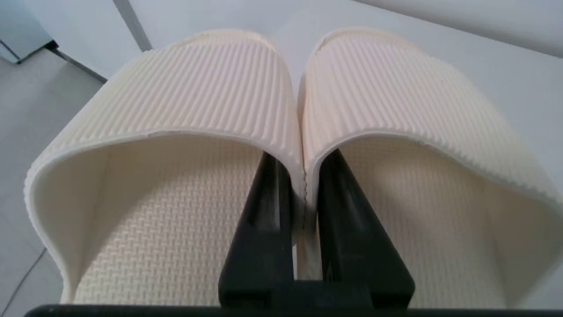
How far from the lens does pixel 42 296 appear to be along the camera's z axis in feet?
3.500
